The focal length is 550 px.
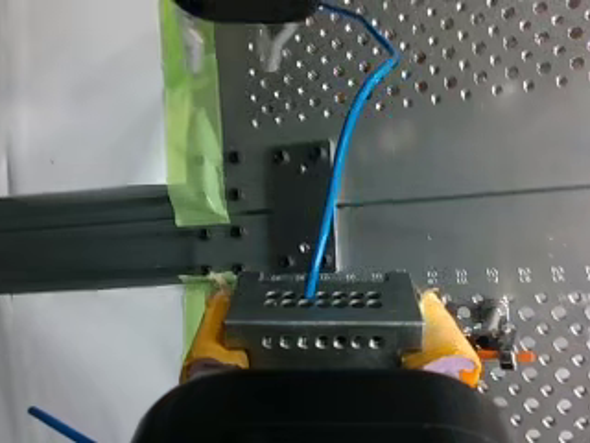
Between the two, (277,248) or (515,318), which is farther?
(277,248)

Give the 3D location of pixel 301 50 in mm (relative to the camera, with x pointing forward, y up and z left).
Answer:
(428, 130, -5)

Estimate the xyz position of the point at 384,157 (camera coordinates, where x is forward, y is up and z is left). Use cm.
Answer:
(40.2, 4.6, -6.5)

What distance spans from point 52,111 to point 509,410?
459mm

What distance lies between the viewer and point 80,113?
0.510 meters

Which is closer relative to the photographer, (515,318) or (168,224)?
(515,318)

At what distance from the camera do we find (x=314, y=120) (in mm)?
422

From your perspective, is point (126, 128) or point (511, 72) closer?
point (511, 72)

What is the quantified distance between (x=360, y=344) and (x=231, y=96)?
364mm

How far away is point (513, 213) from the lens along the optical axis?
36.8cm

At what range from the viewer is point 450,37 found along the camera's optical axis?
38.7 cm

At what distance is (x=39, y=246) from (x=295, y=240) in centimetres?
26.1

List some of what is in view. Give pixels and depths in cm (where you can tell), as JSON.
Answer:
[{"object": "connector", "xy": [327, 309]}, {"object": "tabletop", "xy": [566, 229], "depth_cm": 35.5}]

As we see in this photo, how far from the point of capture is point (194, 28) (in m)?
0.465

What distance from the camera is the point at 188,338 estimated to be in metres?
0.456

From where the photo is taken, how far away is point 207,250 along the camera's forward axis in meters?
0.453

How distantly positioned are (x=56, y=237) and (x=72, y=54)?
0.167 meters

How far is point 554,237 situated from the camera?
0.358m
